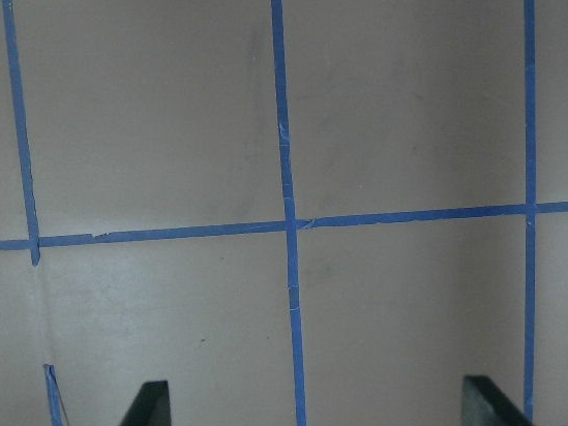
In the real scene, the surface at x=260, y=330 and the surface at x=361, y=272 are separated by 12 cm, point to point.
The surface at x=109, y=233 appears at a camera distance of 46 cm.
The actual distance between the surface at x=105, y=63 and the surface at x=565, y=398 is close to 57 cm.
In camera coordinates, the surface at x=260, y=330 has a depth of 48 cm.
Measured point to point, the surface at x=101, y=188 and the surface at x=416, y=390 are 37 cm apart.
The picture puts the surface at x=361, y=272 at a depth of 48 cm.
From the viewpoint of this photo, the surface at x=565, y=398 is 51 cm away.
